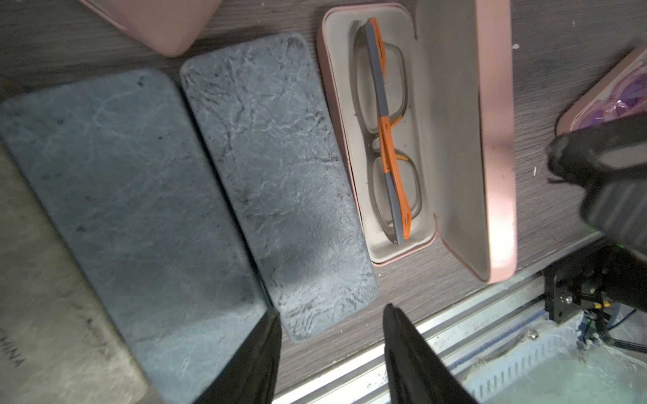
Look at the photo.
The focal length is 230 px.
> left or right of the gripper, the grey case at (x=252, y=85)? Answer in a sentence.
To center on the grey case at (x=252, y=85), the arm must translate left.
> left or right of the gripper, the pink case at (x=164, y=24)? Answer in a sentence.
To center on the pink case at (x=164, y=24), the arm must translate left.
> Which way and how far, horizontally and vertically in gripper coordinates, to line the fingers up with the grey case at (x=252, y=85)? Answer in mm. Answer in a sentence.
The alignment correction needed for the grey case at (x=252, y=85) in the gripper's frame is 37 millimetres left and 83 millimetres up.
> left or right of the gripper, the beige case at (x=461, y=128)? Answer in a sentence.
To center on the beige case at (x=461, y=128), the arm must translate right.
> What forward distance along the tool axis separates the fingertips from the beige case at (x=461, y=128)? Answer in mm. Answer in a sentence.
Along the tool axis, the beige case at (x=461, y=128) sits beyond the tool tip by 56 millimetres.
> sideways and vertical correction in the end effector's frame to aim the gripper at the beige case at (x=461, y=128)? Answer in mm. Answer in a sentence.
To line the gripper up with the beige case at (x=461, y=128) in its own frame, it should move 69 millimetres right and 64 millimetres up.
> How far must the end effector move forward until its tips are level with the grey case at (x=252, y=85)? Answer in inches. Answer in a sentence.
The forward distance from the fingertips along the approach axis to the grey case at (x=252, y=85) is 2.3 inches.
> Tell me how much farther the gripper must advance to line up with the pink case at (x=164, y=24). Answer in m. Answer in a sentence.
The forward offset of the pink case at (x=164, y=24) from the gripper's fingertips along the approach axis is 0.045 metres.
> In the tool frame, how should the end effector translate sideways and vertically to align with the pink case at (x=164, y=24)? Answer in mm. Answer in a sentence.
To center the pink case at (x=164, y=24) on the tool axis, the gripper moves 64 millimetres left and 104 millimetres up.
